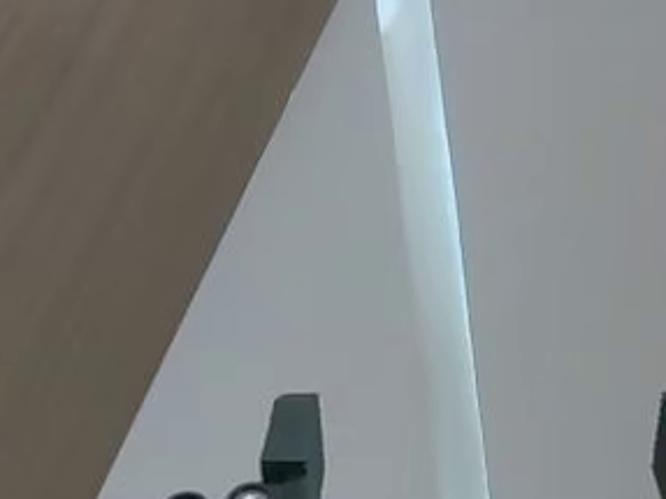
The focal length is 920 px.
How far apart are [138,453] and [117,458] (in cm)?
1.8

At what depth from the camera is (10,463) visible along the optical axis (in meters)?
0.641

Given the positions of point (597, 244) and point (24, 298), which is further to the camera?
point (597, 244)

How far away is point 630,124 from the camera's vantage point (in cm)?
73.7

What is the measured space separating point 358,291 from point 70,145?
0.295 metres

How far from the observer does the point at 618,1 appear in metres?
0.765

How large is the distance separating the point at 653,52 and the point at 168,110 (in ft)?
1.314

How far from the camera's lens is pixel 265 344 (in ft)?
2.603

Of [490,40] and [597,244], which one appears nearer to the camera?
[597,244]

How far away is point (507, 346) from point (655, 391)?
12.1 cm

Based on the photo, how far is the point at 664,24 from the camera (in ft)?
2.454

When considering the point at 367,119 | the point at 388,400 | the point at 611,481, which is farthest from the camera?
the point at 367,119

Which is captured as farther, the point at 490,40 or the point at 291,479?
the point at 490,40

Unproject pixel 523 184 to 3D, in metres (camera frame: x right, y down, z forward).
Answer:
(0.160, -0.055, 0.754)

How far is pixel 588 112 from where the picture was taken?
0.751 m

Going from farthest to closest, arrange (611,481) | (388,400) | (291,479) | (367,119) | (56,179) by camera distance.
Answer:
(367,119) → (388,400) → (611,481) → (56,179) → (291,479)

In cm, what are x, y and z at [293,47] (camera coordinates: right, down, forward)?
(-3.2, -17.7, 81.0)

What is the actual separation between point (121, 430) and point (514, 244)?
36.2cm

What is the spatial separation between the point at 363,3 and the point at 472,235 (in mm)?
247

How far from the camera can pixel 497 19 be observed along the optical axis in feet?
2.611

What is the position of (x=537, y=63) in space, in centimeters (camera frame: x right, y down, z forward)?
(17.8, -16.1, 77.5)

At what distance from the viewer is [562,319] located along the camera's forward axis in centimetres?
71.8

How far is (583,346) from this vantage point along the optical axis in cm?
70.7
